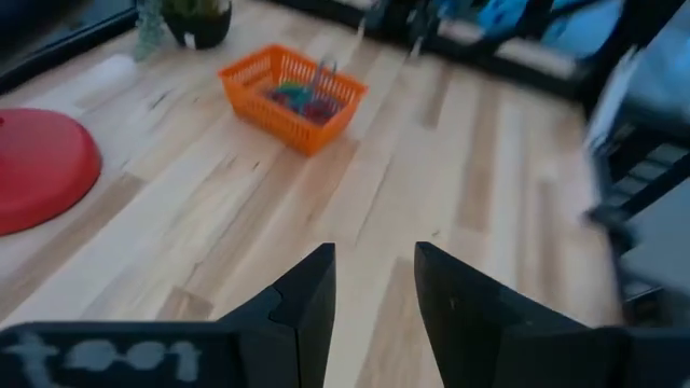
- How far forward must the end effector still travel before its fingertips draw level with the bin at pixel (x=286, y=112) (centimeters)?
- 29.8cm.
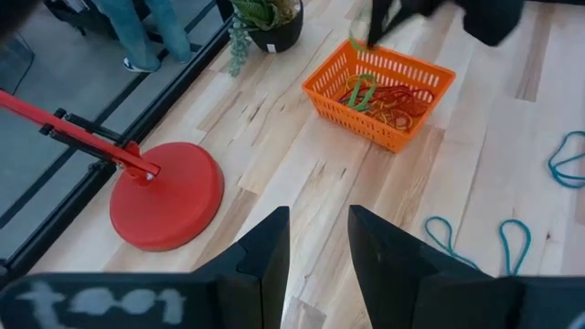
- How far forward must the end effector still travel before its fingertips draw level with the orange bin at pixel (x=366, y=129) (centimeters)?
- 25.9cm.
